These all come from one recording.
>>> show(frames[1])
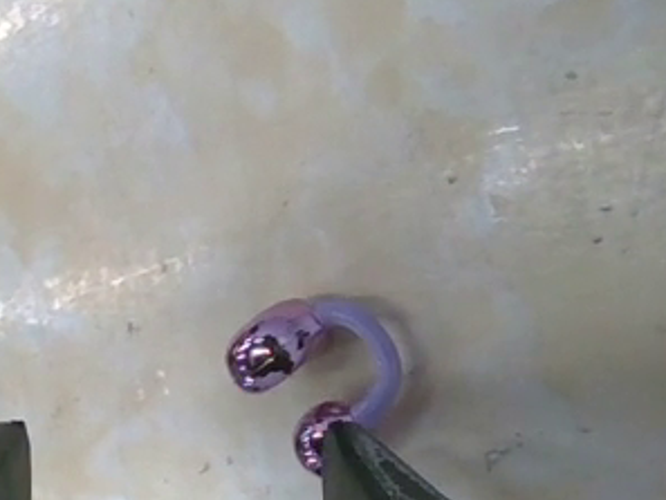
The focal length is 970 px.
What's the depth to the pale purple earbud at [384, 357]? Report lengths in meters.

0.157

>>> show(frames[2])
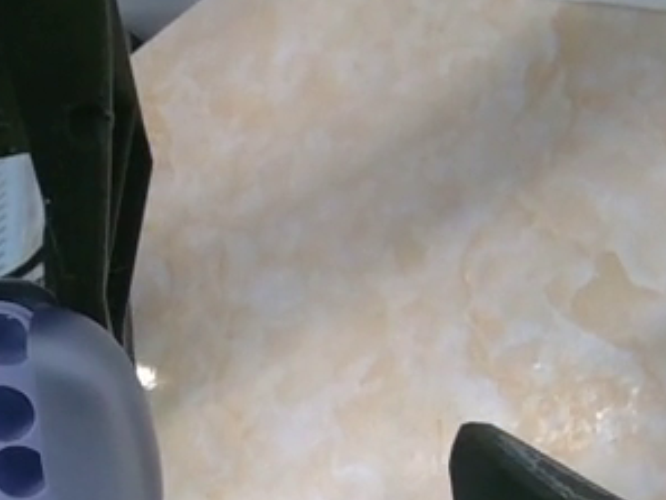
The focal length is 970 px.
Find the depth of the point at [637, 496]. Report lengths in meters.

0.340

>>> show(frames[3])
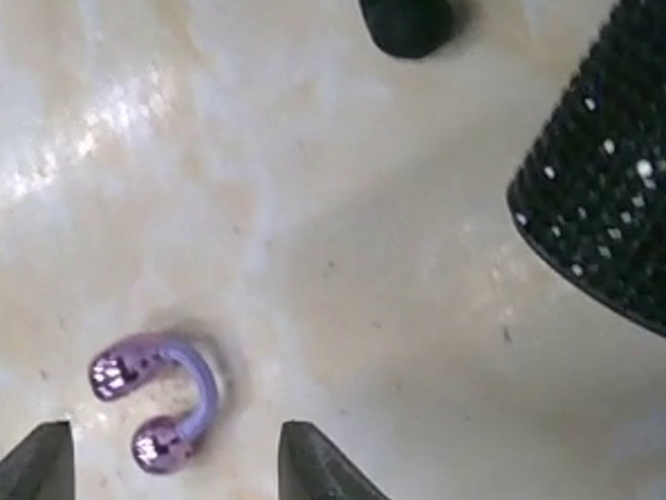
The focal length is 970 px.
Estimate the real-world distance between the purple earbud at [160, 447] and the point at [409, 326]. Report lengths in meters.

0.062

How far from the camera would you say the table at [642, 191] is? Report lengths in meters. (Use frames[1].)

0.137

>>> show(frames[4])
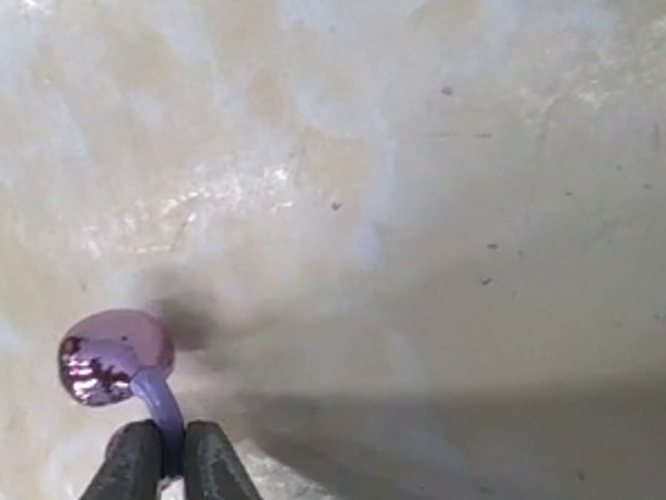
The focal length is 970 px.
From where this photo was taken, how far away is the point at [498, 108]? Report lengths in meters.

0.114

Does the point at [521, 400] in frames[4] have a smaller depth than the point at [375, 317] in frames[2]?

yes

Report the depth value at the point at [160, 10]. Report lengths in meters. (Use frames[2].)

0.706

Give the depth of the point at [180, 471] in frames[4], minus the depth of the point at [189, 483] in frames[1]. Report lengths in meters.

-0.069

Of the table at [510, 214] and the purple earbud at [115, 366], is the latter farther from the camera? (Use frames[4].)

yes

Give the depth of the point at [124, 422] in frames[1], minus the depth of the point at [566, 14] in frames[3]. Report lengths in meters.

0.039

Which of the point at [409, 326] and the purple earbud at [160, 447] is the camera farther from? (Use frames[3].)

purple earbud at [160, 447]

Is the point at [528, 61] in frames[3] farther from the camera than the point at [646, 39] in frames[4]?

yes

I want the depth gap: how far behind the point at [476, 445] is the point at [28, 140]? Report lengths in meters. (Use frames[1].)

0.045

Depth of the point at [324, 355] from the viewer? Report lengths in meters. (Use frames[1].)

0.165

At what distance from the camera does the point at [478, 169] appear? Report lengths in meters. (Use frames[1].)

0.148

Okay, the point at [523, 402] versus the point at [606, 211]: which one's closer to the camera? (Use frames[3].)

point at [606, 211]

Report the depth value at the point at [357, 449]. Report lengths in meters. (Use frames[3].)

0.178

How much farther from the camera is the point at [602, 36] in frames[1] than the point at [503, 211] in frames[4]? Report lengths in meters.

0.021

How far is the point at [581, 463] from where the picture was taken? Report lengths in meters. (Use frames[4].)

0.116

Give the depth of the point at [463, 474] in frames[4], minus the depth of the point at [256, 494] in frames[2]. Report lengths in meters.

-0.308

